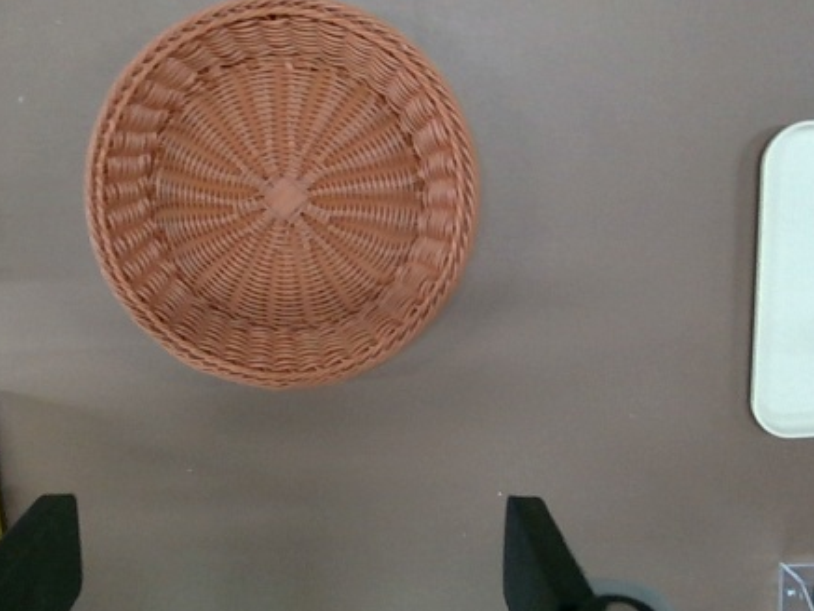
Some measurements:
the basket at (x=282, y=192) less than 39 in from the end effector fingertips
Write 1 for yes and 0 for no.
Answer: 1
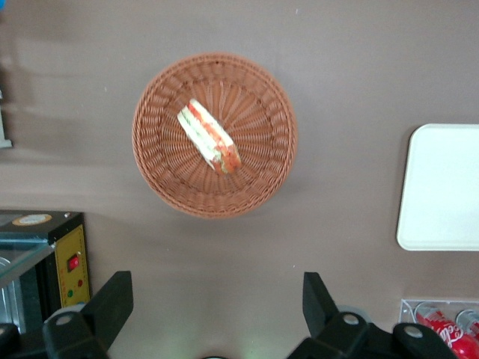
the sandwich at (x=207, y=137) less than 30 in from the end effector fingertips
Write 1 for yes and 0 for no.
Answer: 1
